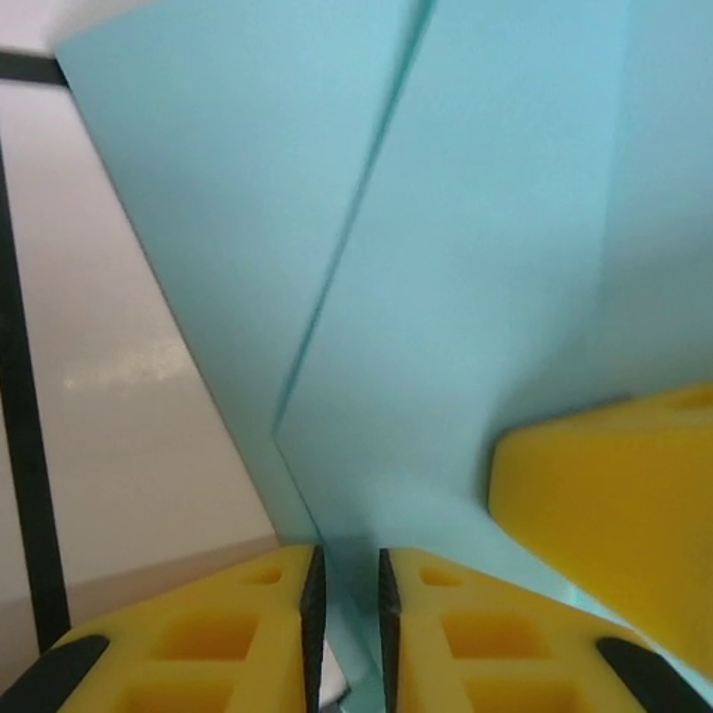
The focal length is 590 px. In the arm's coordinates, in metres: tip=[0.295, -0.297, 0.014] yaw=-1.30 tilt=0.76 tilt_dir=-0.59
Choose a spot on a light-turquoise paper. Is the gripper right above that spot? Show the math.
Light-turquoise paper: at (570, 228)
Spot straight below the gripper: (331, 563)
Offset right in the picture ≈ 0.065 m
Offset up in the picture ≈ 0.065 m
Picture right, in the arm's axes = (cos(yaw), sin(yaw)) = (cos(-1.30), sin(-1.30)) = (0.267, -0.964)
Picture up, in the arm's axes = (-sin(yaw), cos(yaw)) = (0.964, 0.267)
Move = offset right × picture right + offset up × picture up = 0.065 × (0.267, -0.964) + 0.065 × (0.964, 0.267) = (0.080, -0.045) m
Target = tip + move = (0.295, -0.297) + (0.080, -0.045) = (0.375, -0.342) m
Distance to move = √(0.080² + (-0.045)²) = 0.092 m
Lined up (within 0.02 m)? 0.092 ≥ 0.02, so no
